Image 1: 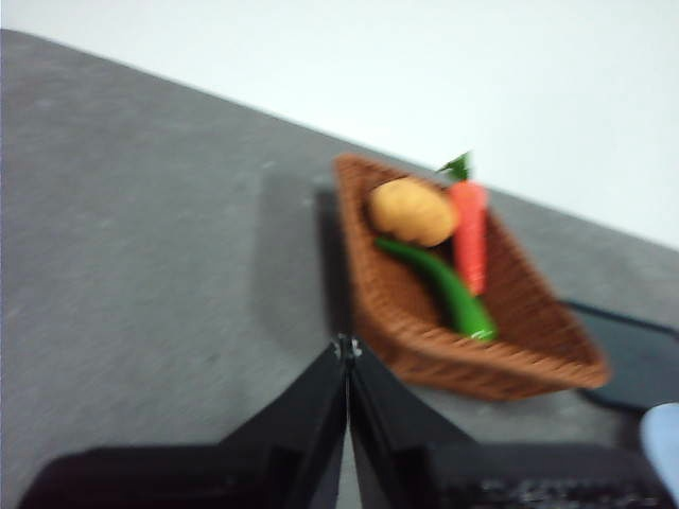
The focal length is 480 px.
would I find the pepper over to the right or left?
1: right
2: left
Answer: 1
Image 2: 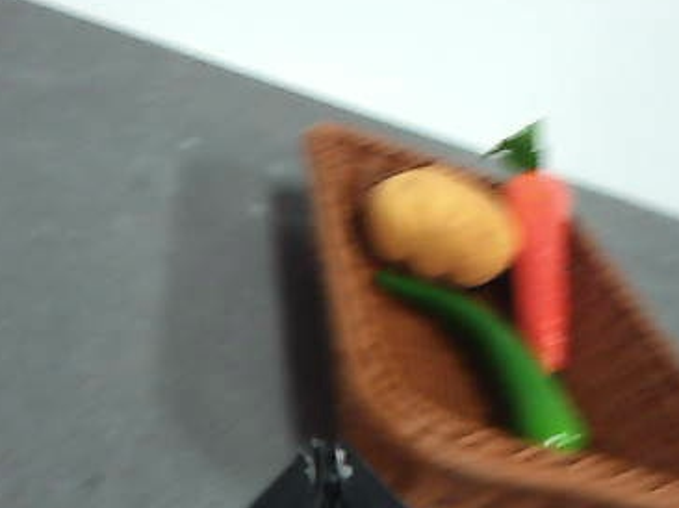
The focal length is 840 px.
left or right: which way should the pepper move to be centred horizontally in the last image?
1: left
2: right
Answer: 1
